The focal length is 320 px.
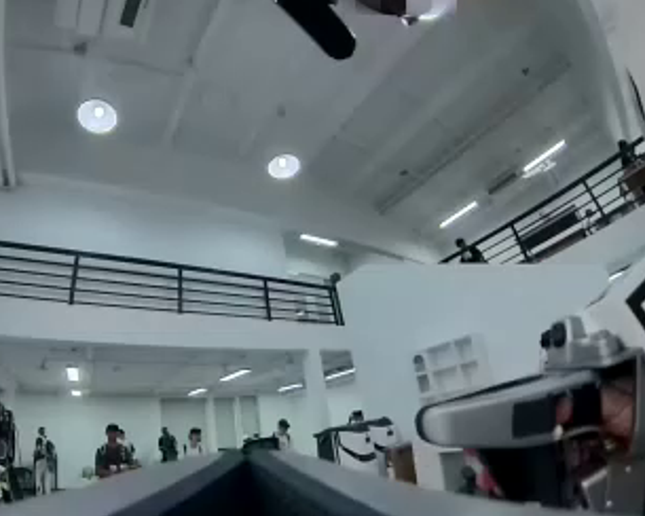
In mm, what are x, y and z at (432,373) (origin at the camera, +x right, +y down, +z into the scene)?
(1580, 1568, 4313)

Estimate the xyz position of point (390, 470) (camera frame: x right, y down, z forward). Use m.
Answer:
(1.030, 2.824, 3.829)

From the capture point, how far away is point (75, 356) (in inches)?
153.22

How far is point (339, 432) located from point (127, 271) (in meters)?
3.714

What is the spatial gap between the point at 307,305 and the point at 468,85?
5283mm

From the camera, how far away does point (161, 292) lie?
4.219 m

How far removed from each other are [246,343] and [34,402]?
19.536 feet

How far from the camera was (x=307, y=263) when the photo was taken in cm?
816.5

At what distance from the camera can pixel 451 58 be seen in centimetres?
531.8

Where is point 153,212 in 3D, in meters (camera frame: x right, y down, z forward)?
(-2.768, -0.819, 4.811)

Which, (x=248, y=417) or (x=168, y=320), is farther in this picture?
(x=248, y=417)

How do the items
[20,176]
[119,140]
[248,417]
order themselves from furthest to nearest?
[248,417] → [119,140] → [20,176]

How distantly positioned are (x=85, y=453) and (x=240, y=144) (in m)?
7.927

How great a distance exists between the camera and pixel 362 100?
18.722ft

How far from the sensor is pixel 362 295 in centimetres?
583.7

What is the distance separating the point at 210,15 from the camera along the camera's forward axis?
3738mm

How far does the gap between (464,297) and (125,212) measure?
206.15 inches

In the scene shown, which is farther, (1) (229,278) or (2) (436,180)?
(2) (436,180)

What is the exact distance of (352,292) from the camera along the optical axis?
605.0 cm

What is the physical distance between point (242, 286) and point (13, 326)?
11.238 ft

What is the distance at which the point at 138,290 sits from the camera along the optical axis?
399.9cm

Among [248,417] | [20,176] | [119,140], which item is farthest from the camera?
[248,417]

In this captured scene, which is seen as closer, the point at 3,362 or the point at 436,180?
the point at 3,362
